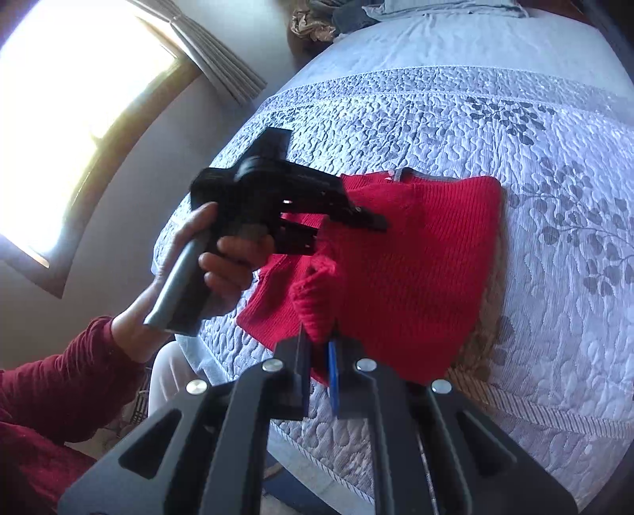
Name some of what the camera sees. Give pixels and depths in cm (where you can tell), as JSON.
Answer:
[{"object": "small red knitted sweater", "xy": [404, 262], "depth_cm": 22.8}, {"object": "pale quilted bedspread", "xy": [535, 139]}, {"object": "window", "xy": [79, 99]}]

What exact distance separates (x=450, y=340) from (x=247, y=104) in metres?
1.445

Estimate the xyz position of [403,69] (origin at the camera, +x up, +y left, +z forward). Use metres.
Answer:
(0.525, -0.235, 0.487)

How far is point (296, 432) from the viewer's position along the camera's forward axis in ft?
0.745

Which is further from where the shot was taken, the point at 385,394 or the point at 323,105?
the point at 323,105

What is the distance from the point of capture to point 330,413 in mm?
221

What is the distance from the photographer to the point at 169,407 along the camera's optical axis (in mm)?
54

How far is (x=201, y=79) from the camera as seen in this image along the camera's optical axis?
0.984 meters

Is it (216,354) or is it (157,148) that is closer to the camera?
(216,354)

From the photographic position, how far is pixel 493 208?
0.224m

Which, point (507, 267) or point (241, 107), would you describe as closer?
point (507, 267)

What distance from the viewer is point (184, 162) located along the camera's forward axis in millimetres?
1126

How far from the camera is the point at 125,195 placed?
96.0 cm

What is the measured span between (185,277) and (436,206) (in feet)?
0.864

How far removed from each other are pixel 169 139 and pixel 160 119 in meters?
0.139

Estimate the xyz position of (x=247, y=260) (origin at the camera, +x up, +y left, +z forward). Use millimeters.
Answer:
(0, 57, 191)

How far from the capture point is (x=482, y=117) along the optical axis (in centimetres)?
30.7

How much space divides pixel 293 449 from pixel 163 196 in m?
1.335
